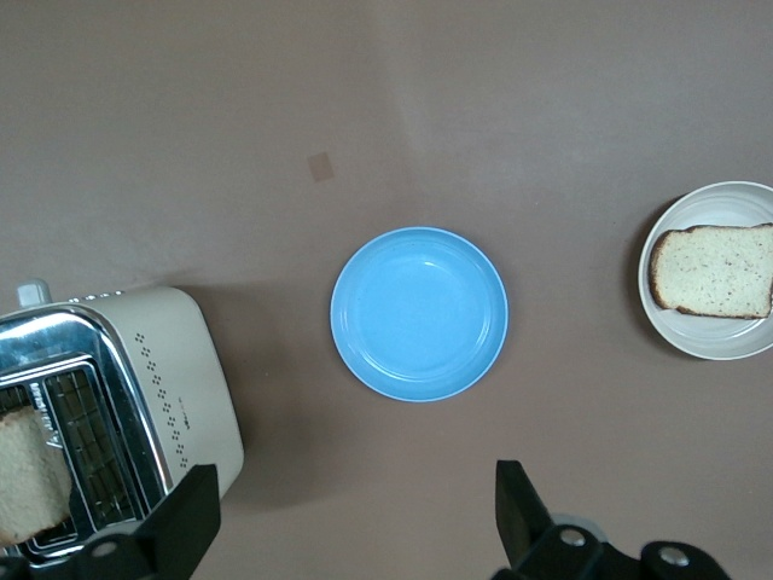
Q1. Determine whether the blue plate at pixel [419, 299] lies to the left or right of the gripper fingers in image coordinates.
A. left B. right
A1. B. right

Q2. Left or right: which way does the blue plate at pixel [419, 299] travel to reach the toaster in this shot?
A. right B. left
A2. B. left

Q3. Would the fingertips overshoot the level of the toaster were the gripper moved 11 cm forward along its axis?
A. No B. Yes
A3. A. No

